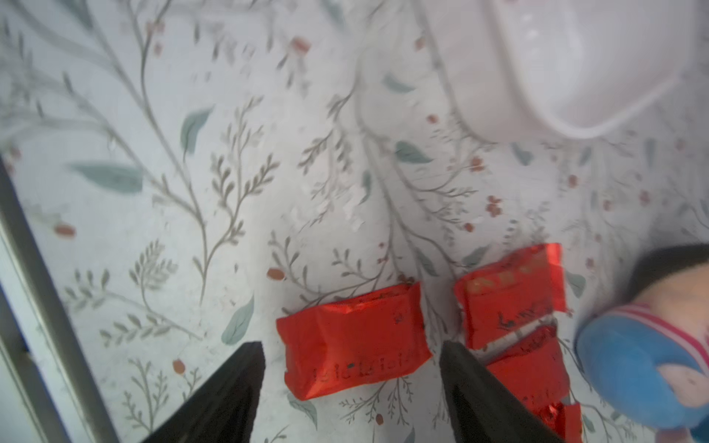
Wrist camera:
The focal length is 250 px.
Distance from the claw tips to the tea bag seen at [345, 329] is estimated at 6.2 cm.
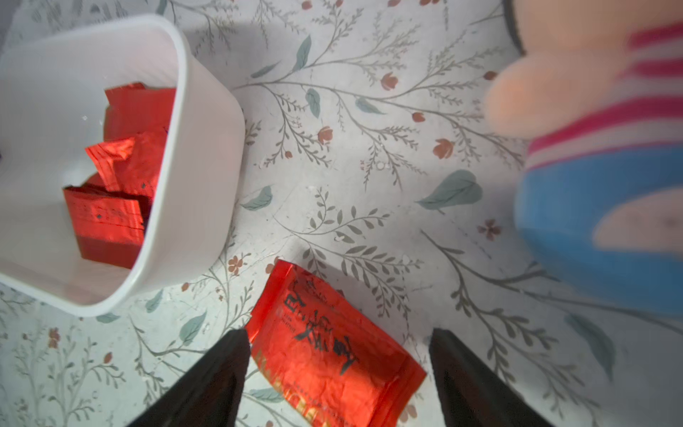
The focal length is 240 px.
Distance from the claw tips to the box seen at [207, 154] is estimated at 12.6 cm.
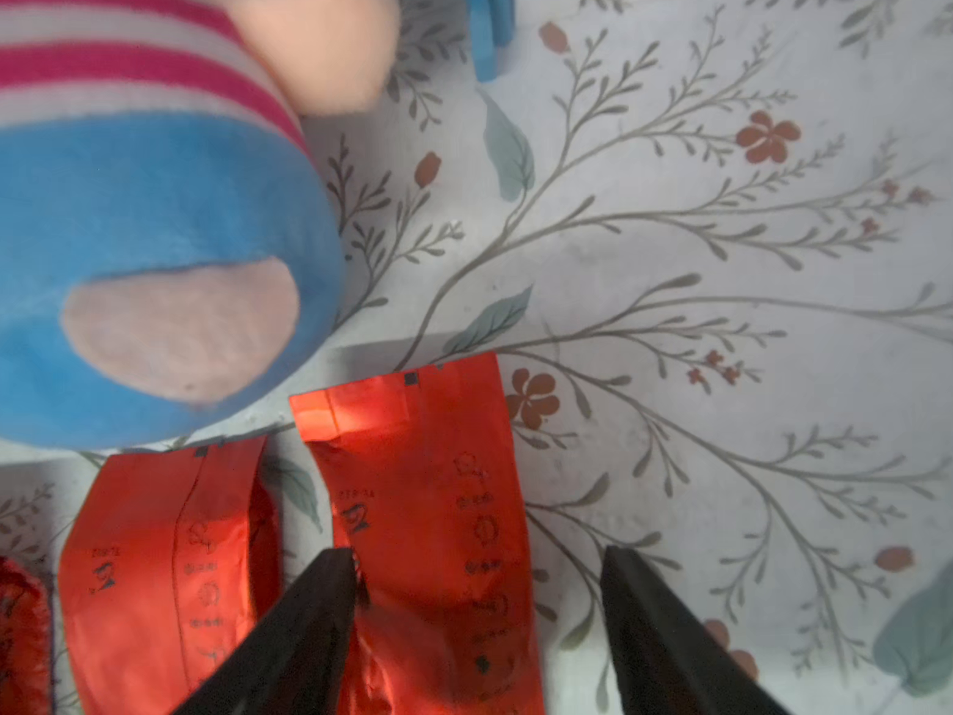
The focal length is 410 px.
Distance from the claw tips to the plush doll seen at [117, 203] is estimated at 9.4 cm.
